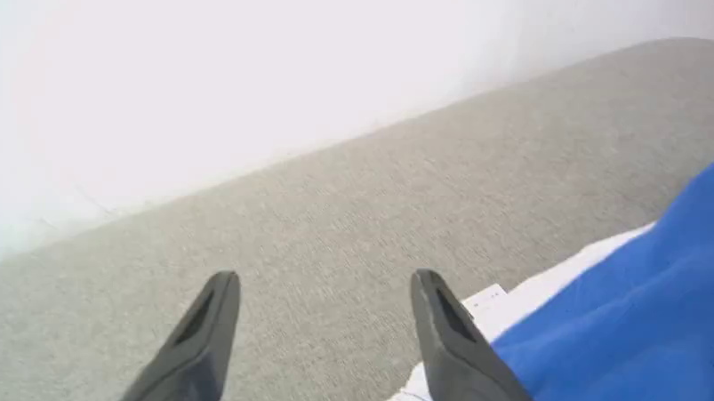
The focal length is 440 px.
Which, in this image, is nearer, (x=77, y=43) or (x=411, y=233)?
(x=411, y=233)

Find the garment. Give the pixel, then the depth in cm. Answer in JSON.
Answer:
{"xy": [664, 356], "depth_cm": 20.0}

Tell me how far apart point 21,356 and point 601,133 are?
0.477 meters

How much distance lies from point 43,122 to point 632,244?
0.544 m

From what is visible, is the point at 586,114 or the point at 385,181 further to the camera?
the point at 586,114

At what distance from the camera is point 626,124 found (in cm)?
39.3

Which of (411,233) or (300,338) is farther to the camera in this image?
(411,233)

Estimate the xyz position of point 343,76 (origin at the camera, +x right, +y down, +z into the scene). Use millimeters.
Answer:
(-18, -155, 558)

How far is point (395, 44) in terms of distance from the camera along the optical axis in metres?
0.559

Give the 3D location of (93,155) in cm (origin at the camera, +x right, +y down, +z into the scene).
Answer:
(-30.4, -5.2, 49.2)

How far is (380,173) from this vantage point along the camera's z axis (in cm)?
38.0

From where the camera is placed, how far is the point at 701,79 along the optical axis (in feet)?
1.498

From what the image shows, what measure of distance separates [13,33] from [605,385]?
1.760ft

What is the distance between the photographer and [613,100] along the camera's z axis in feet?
1.432

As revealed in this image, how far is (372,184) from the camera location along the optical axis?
36.7 centimetres

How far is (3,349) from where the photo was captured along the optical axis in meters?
0.280

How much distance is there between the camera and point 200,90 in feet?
1.634

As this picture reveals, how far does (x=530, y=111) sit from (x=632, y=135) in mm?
93
